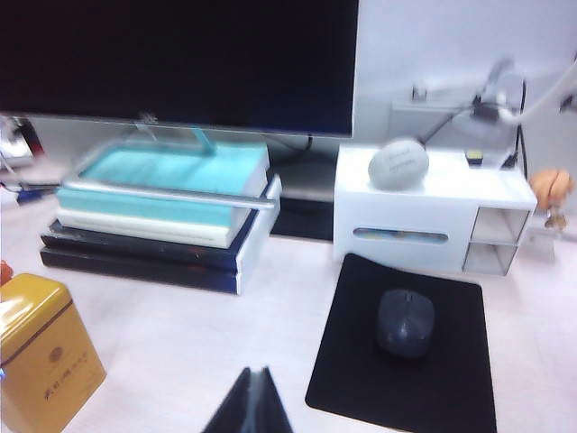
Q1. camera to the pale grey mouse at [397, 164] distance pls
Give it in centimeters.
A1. 49.2 cm.

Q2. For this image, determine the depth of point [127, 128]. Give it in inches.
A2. 29.3 in.

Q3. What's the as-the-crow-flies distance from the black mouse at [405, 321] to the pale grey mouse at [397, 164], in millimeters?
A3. 182 mm.

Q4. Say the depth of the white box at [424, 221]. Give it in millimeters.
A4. 514 mm.

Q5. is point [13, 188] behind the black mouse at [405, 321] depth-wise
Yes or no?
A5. Yes.

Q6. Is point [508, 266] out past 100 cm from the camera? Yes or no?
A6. No.

